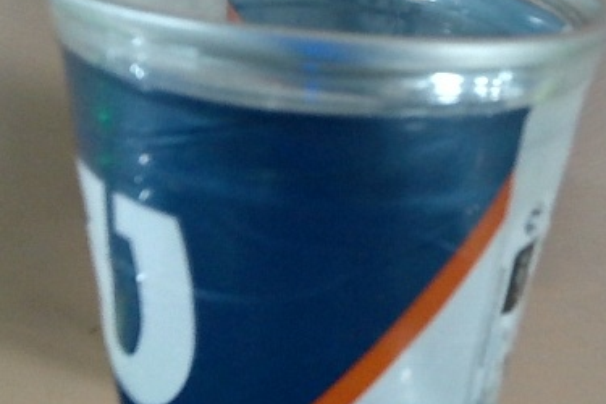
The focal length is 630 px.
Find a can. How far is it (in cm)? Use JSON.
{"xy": [325, 115], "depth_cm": 10.3}
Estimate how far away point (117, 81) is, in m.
0.110
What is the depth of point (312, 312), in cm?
9.7
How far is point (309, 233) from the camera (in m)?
0.098
